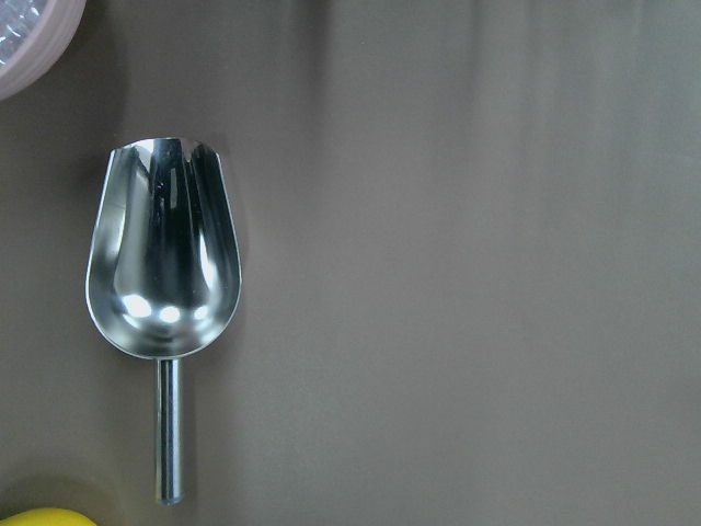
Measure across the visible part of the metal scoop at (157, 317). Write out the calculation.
Physical size ≈ 8.6 cm
Edge pixels: (88, 306), (225, 329)
Apparent size = sqrt((225 - 88)^2 + (329 - 306)^2) = 139 px
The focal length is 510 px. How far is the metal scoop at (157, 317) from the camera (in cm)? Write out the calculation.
Distance = focal length * physical size / apparent size = 510 * 8.6 / 139 = 31.6 cm
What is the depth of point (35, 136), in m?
0.343
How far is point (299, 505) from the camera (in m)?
0.393
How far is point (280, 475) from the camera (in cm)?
38.9
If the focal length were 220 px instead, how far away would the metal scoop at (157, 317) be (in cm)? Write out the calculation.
Distance = focal length * physical size / apparent size = 220 * 8.6 / 139 = 13.6 cm
